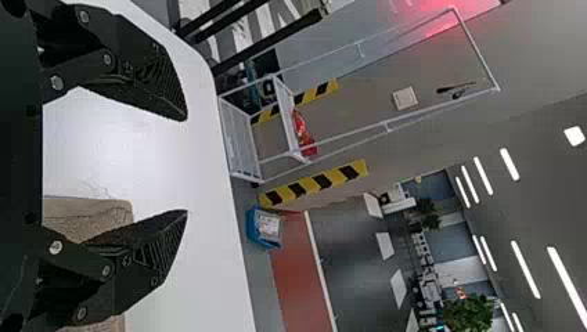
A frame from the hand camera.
is pixel <548, 158> further away than 8 m from cam No.
So is pixel <417, 62> further from the camera than 1 m, would you say? Yes.
Do you have the towel in sight? Yes.
